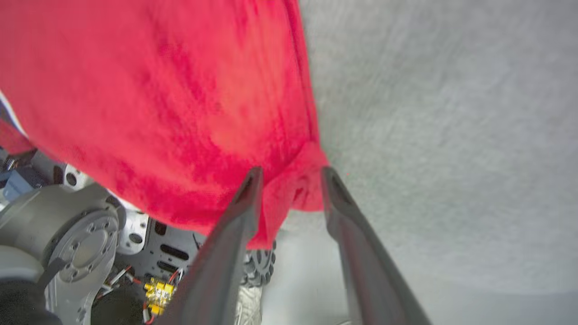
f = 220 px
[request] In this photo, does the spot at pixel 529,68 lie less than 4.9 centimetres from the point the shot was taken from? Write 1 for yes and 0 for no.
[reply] 0
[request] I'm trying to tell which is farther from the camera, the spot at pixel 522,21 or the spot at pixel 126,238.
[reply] The spot at pixel 126,238
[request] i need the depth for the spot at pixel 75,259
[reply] 26.0 centimetres
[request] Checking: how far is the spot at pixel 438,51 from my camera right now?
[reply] 9.8 centimetres
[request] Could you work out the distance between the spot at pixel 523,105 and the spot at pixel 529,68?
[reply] 1.7 centimetres
